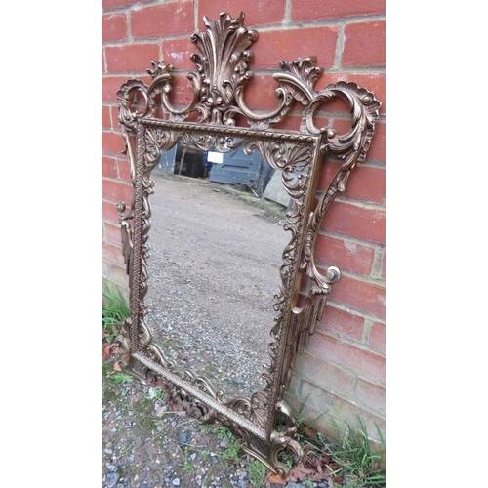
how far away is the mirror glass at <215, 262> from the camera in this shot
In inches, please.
Its depth is about 36.6 inches.

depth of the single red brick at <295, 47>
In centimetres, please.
It's 75.3 centimetres away.

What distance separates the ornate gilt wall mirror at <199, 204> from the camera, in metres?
I'd say 0.905 metres.

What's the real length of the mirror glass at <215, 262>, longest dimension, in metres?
0.522 metres or so.

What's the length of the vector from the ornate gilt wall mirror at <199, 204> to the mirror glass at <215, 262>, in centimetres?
Somewhere around 12.7 centimetres.

